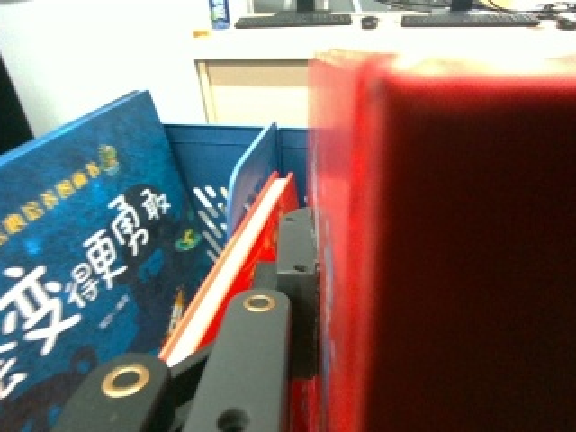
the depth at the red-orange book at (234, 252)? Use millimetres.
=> 175 mm.
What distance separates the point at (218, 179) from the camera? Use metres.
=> 0.275 m.
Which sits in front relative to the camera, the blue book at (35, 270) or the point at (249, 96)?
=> The blue book at (35, 270).
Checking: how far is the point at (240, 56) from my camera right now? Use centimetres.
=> 131.2 cm.
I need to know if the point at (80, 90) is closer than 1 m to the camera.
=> No.
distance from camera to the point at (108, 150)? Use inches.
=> 8.0 in.
